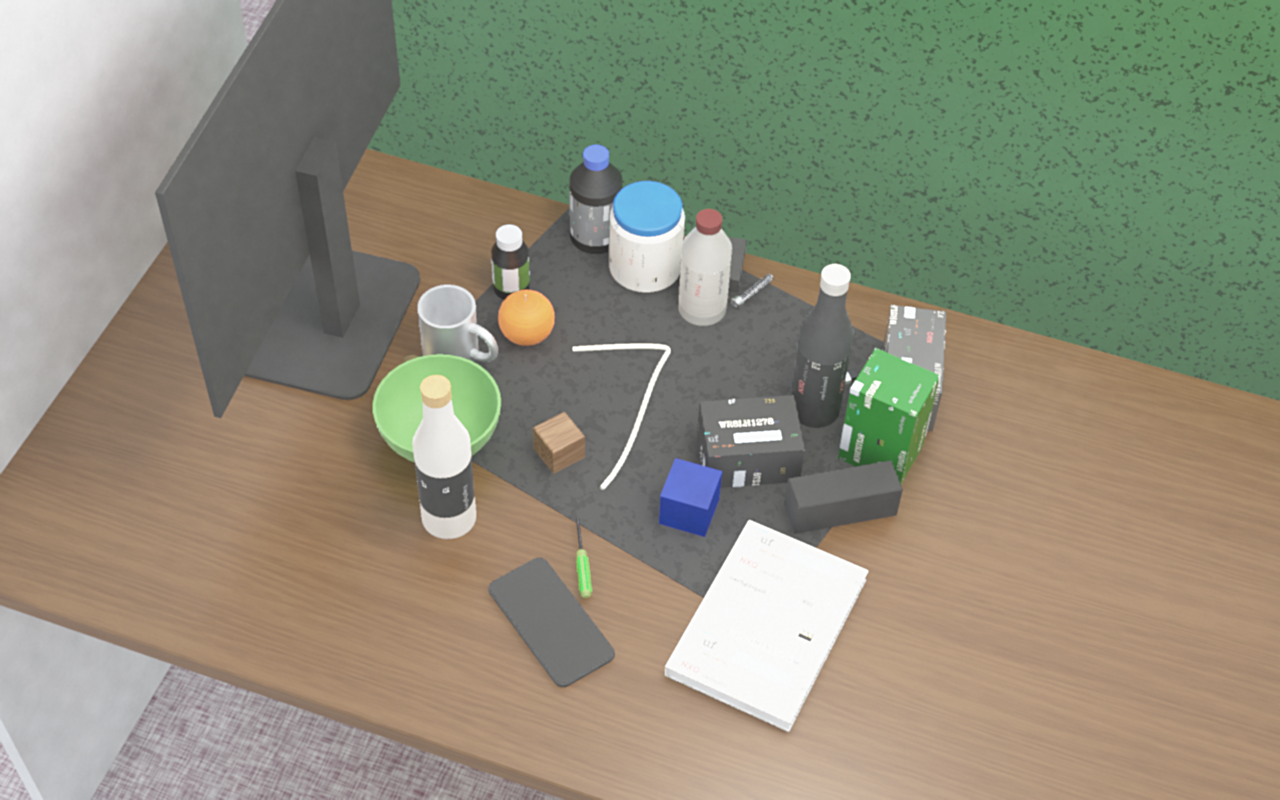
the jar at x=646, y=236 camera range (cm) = 214
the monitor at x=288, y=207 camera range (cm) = 196
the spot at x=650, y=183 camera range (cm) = 218
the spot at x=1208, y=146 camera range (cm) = 223
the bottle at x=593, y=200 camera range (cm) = 218
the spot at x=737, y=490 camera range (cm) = 204
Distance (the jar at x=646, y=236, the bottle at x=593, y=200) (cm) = 9
